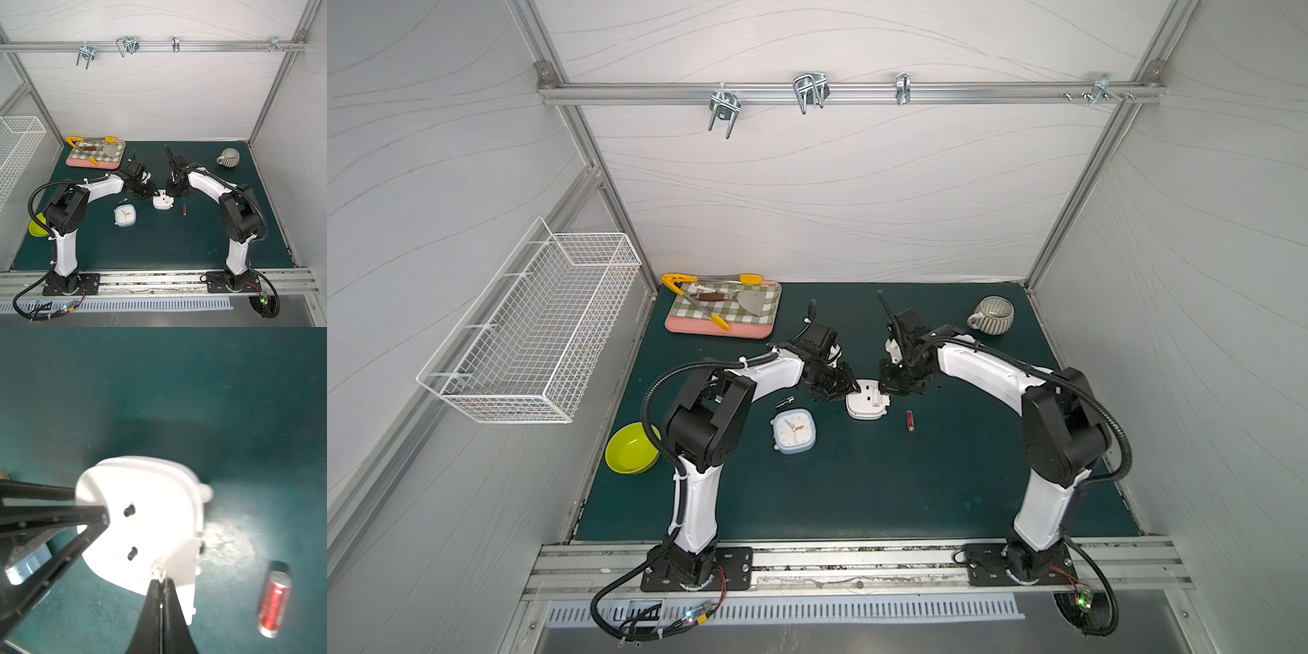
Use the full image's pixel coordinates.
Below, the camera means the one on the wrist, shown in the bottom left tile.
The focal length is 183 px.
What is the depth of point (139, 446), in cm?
14.9
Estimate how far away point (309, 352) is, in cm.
10.2
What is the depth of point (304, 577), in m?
0.132
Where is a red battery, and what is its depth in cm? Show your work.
Location: (274, 599)
Edges: (266, 636), (282, 571)
Size in pixels = sqrt((282 - 266)^2 + (636 - 571)^2) = 67 px
True size: about 5.1 cm
Distance from the camera = focal length * true size / size in pixels = 183 * 5.1 / 67 = 13.9 cm
